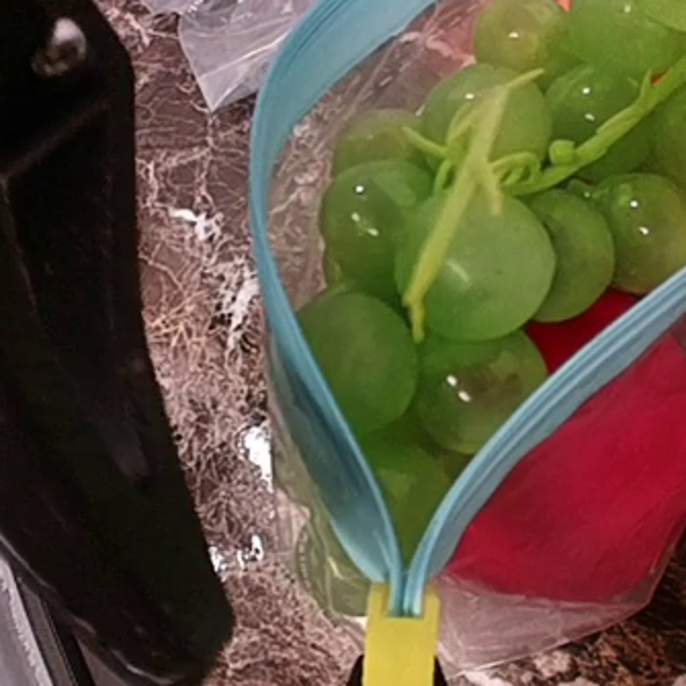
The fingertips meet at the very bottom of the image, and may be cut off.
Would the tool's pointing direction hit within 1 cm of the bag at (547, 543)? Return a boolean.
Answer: false
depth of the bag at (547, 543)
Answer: I'd estimate 11 cm.
